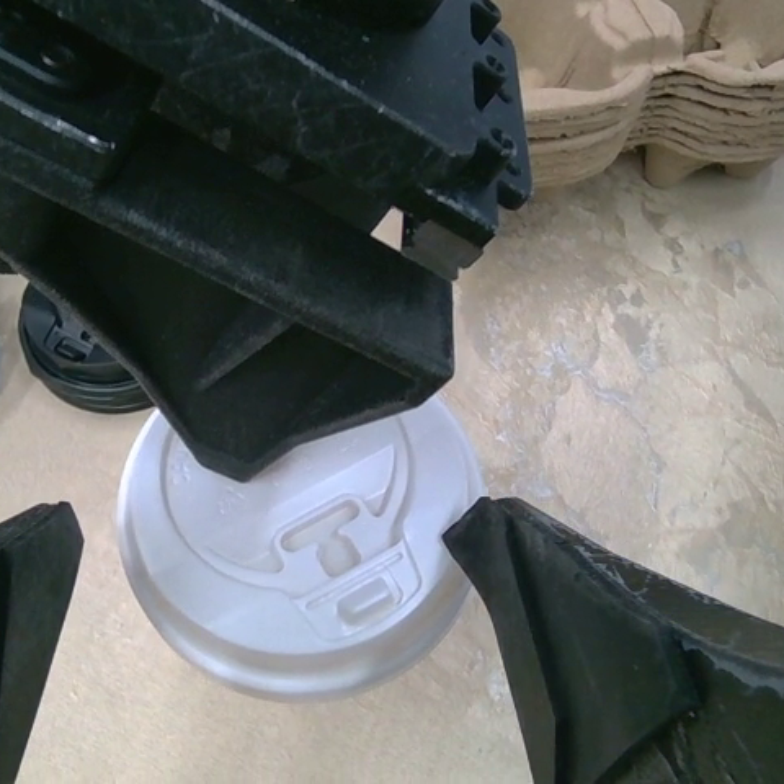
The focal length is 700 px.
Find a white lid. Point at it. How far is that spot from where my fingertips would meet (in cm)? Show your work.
Where the fingertips would meet: at (279, 517), depth ≈ 14.8 cm
White lid: at (301, 556), depth ≈ 15.3 cm
Forward = object depth - fingertip depth = 15.3 - 14.8 = 0.5 cm
Right of the fingertips ≈ 0.5 cm
Down from the fingertips ≈ 0.9 cm
Straight-line distance = sqrt(forward^2 + right^2 + down^2) = sqrt(0.5^2 + 0.5^2 + 0.9^2) = 1.1 cm
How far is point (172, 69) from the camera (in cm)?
7.6
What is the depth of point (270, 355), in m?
0.122
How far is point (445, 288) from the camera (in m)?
0.104
